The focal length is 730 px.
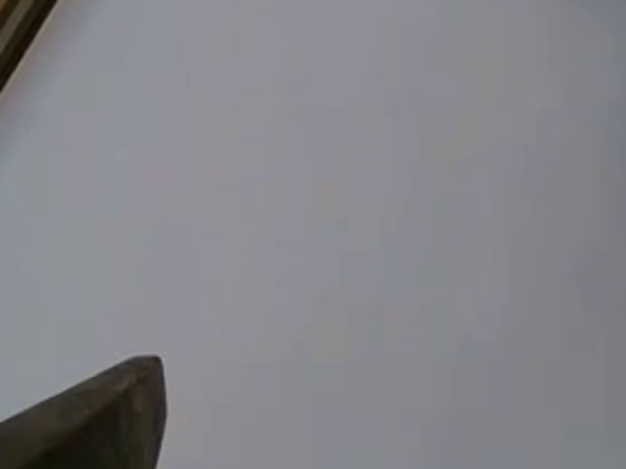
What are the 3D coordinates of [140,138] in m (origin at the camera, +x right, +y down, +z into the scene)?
(-0.096, -0.054, 0.416)

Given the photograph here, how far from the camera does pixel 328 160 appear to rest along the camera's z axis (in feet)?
1.33

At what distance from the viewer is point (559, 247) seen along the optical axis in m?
0.39

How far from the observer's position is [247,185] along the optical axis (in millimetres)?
407

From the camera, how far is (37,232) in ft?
1.34

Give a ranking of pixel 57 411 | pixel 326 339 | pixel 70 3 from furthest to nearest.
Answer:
pixel 70 3
pixel 326 339
pixel 57 411

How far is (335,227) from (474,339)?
9.6cm

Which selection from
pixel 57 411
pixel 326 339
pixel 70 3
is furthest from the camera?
pixel 70 3

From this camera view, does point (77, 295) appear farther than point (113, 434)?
Yes

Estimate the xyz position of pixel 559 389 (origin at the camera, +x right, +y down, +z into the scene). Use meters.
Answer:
(0.130, 0.082, 0.373)

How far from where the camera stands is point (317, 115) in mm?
412

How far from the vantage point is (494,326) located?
38.2cm

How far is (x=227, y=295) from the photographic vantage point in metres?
0.40

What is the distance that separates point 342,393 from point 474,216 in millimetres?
120

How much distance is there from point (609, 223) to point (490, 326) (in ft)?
0.28

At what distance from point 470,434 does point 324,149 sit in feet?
0.57

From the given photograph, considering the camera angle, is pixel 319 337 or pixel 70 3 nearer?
pixel 319 337

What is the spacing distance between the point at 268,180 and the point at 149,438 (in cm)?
31.2

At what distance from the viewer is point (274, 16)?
1.395ft

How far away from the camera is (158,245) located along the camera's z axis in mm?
403

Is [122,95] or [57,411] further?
[122,95]

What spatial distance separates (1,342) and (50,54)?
6.49 inches

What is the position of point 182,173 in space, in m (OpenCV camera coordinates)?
(-0.072, -0.033, 0.410)
